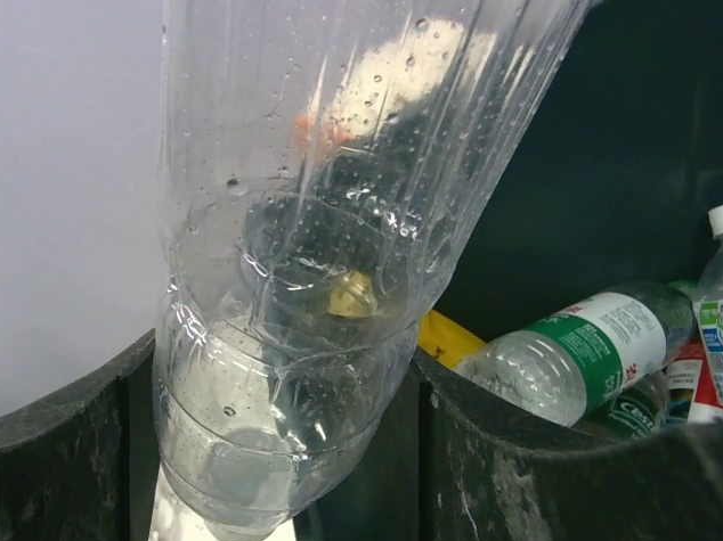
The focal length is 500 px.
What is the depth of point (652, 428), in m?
0.328
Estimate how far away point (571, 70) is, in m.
0.264
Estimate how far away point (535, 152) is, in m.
0.294
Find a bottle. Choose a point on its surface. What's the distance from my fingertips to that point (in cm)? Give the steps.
Where the fingertips would meet: at (276, 337), depth ≈ 14.9 cm
Bottle: at (559, 365), depth ≈ 28.2 cm
Forward = object depth − fingertip depth = 28.2 − 14.9 = 13.3 cm
Right of the fingertips ≈ 15.6 cm
Down from the fingertips ≈ 3.2 cm
Total distance = √(forward² + right² + down²) = √(13.3² + 15.6² + 3.2²) = 20.7 cm
